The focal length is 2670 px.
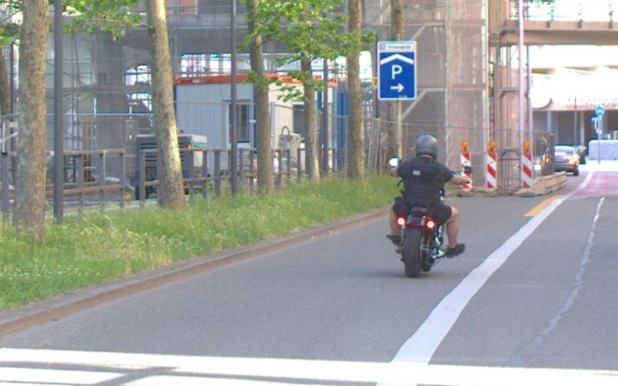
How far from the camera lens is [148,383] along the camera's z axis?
55.1ft

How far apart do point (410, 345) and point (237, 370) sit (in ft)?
9.20

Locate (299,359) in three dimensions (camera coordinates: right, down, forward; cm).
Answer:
(-7, 117, 1885)

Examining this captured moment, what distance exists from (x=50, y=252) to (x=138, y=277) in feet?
6.09

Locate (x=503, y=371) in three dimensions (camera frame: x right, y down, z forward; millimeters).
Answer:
(1314, 1202, 18142)

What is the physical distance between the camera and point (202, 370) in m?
17.8

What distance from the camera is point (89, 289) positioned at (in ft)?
79.8

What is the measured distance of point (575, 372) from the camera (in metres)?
18.1

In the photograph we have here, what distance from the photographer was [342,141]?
68.0 meters

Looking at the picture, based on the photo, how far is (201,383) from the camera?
1681cm

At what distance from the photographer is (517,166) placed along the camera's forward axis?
255 feet

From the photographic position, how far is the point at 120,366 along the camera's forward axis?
18.0 m

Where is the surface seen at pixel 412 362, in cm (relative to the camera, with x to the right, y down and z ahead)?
(72, 118, 1870)

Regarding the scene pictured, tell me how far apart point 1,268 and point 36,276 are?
41cm

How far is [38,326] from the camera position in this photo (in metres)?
20.4
